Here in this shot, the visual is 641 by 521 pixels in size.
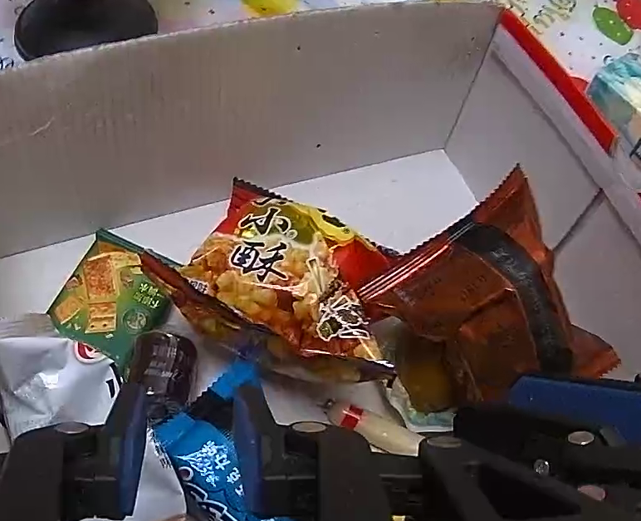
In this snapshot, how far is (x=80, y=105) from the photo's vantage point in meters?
0.229

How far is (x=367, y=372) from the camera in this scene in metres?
0.222

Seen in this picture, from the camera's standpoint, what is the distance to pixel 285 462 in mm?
103

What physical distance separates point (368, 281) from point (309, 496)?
157 mm

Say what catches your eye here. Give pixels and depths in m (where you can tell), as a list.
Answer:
- white noodle-snack pack [54, 385]: 0.189 m
- blue snack pack [225, 484]
- sausage stick [366, 421]

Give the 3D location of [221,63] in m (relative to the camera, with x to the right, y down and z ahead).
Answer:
(-0.039, -0.082, 0.248)

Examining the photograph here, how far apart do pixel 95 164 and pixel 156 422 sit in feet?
0.379

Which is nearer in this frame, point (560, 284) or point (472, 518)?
point (472, 518)

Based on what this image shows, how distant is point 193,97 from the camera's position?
10.04 inches

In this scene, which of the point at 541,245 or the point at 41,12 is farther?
the point at 41,12

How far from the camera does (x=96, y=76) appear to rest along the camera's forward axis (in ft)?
0.728

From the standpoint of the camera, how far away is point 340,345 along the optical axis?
0.734 ft

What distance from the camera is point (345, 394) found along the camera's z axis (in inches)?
10.83

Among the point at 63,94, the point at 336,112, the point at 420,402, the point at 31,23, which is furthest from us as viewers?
the point at 31,23

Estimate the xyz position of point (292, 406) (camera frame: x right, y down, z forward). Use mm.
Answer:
(-11, 63, 266)

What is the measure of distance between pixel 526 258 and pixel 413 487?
148 millimetres

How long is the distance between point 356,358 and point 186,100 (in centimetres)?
12.8

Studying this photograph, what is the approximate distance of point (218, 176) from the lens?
0.304 metres
